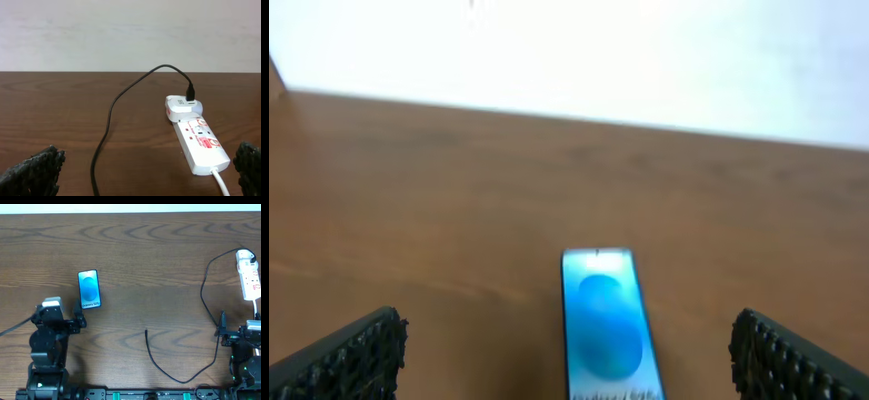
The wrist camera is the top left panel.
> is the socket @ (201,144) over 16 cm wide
Nope
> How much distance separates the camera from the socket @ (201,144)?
30.5 cm from the camera.
